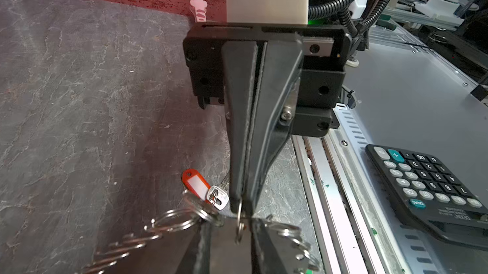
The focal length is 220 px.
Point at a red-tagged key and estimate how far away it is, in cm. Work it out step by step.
Location: (197, 184)
Endpoints: (184, 170), (206, 195)
Span in the image = √((206 − 184)² + (195 − 170)²) = 33 px
Actual span ≈ 3.8 cm
Distance from the camera = focal length × actual span ÷ span in the image = 220 × 3.8 ÷ 33 = 25.3 cm
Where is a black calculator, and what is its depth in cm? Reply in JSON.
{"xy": [434, 203], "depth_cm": 26.1}
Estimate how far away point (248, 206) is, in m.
0.088
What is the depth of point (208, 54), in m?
0.137
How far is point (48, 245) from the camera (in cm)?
19.4
